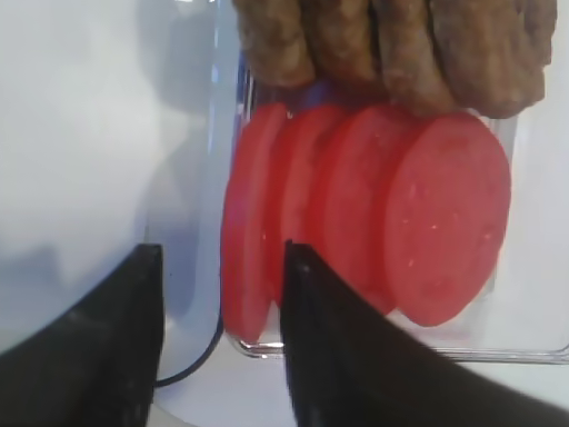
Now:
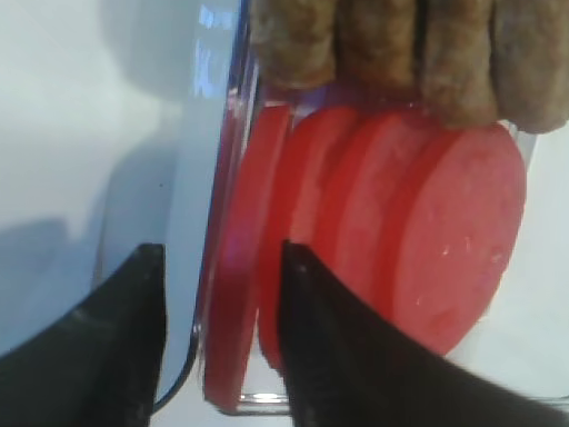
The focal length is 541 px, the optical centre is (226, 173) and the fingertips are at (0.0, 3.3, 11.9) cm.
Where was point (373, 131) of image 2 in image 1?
[352, 120]
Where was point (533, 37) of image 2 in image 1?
[463, 32]
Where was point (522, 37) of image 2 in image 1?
[455, 33]
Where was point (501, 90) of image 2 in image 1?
[449, 78]
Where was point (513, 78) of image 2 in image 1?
[456, 66]
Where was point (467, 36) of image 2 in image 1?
[407, 34]
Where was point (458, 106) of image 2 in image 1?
[414, 92]
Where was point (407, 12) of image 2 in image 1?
[358, 22]
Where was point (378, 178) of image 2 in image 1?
[361, 159]
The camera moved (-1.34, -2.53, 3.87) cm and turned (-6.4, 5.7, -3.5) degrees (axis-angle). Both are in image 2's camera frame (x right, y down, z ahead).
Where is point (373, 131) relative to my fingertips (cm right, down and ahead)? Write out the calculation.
In image 1: (352, 120)
Lens distortion: small
With the camera's turn undone = (352, 120) rotated by (6.4, -5.7, 3.5) degrees = (303, 66)
Parallax in x = 303 − 373 = -70 px
Pixels from centre = 303 − 226 = 77 px
Depth = (focal length × move right − pixels from centre × move ahead) ÷ parallax = (541 × (-1.34) − 77 × 3.87) ÷ (-70) = (-724.94 − 297.99) ÷ (-70) = -1022.93 ÷ (-70) = 14.6 cm
Right of the camera = (x − centre x) × depth ÷ focal length = (373 − 226) × 14.6 ÷ 541 = 4.0 cm
Down from the camera = (y − centre y) × depth ÷ focal length = (131 − 173) × 14.6 ÷ 541 = -1.1 cm
Offset = (right, down, depth) − fingertips = (4.0, -1.1, 14.6) − (0.0, 3.3, 11.9) = (4.0, -4.4, 2.7) cm
Between the fingers? no
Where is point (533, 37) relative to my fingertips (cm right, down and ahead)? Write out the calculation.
In image 1: (463, 32)
Lens distortion: small
With the camera's turn undone = (463, 32) rotated by (6.4, -5.7, 3.5) degrees = (418, -15)
Parallax in x = 418 − 533 = -115 px
Pixels from centre = 418 − 226 = 192 px
Depth = (focal length × move right − pixels from centre × move ahead) ÷ parallax = (541 × (-1.34) − 192 × 3.87) ÷ (-115) = (-724.94 − 743.04) ÷ (-115) = -1467.98 ÷ (-115) = 12.8 cm
Right of the camera = (x − centre x) × depth ÷ focal length = (533 − 226) × 12.8 ÷ 541 = 7.3 cm
Down from the camera = (y − centre y) × depth ÷ focal length = (37 − 173) × 12.8 ÷ 541 = -3.2 cm
Offset = (right, down, depth) − fingertips = (7.3, -3.2, 12.8) − (0.0, 3.3, 11.9) = (7.3, -6.5, 0.9) cm
Between the fingers? no
